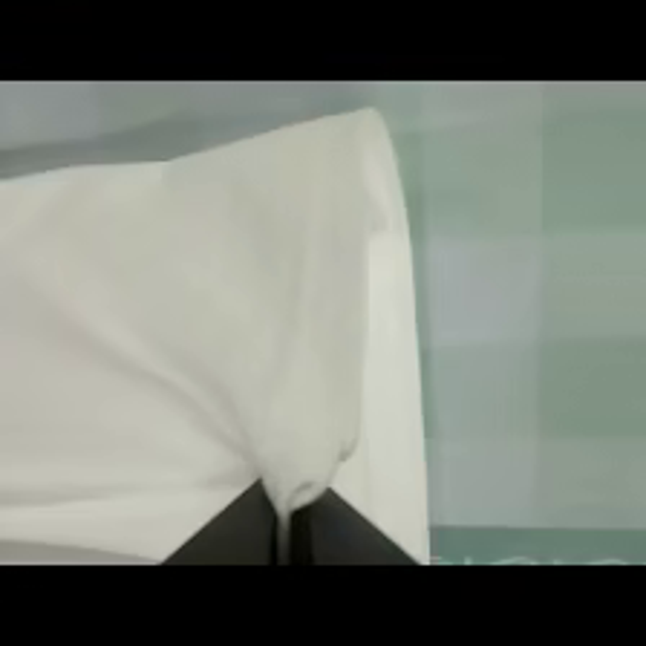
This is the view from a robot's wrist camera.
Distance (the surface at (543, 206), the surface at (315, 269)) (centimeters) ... 8.6
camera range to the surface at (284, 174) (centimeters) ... 25.3
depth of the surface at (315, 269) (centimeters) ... 26.0
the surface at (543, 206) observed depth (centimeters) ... 23.9
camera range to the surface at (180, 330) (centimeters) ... 27.2
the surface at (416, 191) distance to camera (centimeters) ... 24.5
